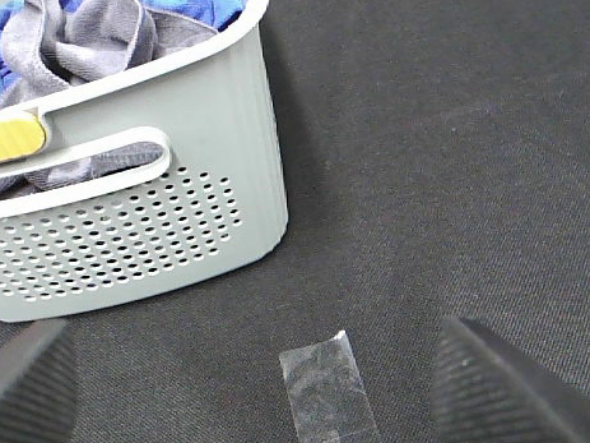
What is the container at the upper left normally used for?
It is normally used for storing and carrying household items such as laundry.
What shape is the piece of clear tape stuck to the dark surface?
A rectangular strip
Farther one, the surface at (458,50) or the spot near (89,30)?
The surface at (458,50)
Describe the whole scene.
A light grey plastic basket with rows of small holes and a yellow piece on its side sits at the upper left, holding grey and blue cloths. It rests on a dark, textured fabric surface with a strip of clear tape near the bottom. Two blurry dark gripper fingers show at the lower left and lower right.
